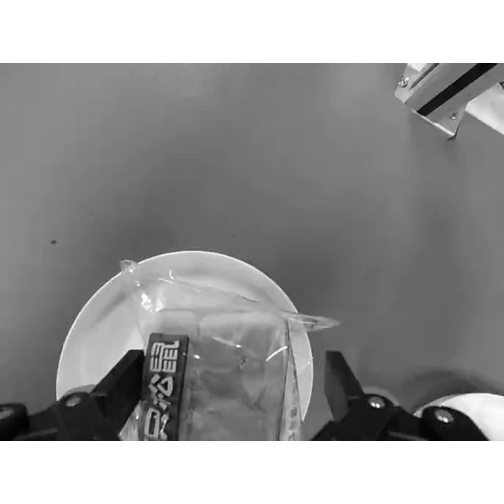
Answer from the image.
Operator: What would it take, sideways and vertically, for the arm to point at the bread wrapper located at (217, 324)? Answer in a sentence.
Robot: The lateral and vertical move bringing the gripper in line with the bread wrapper located at (217, 324) is 0.9 centimetres to the left and 1.9 centimetres up.
